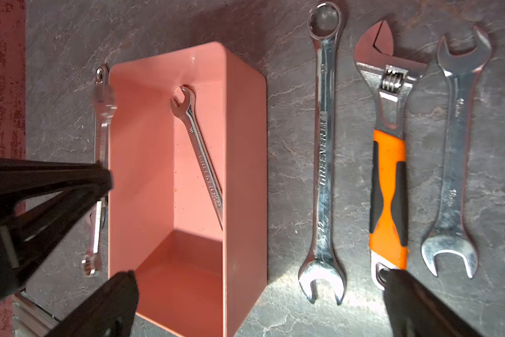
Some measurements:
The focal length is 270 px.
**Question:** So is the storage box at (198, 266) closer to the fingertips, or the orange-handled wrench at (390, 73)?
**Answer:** The orange-handled wrench is the closer one.

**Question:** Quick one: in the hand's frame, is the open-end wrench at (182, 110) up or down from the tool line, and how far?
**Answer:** It's 1.5 in down.

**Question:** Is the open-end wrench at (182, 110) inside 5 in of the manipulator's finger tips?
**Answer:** no

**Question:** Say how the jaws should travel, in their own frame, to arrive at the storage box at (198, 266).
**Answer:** Move the gripper 2.9 in left, 7.7 in down and 6.6 in forward.

